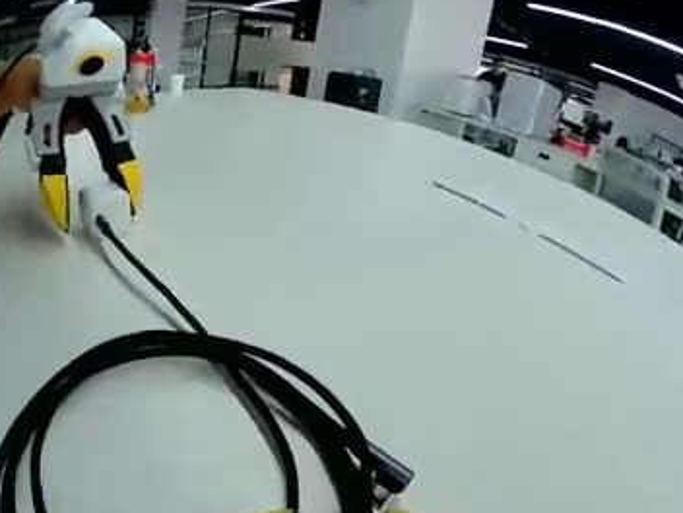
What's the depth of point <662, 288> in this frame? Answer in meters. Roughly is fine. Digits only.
0.41

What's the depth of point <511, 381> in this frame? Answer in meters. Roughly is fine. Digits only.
0.21

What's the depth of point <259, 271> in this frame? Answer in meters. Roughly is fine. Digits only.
0.27

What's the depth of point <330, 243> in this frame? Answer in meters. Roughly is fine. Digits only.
0.33

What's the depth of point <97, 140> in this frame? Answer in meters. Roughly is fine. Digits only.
0.32

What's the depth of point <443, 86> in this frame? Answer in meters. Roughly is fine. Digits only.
3.11

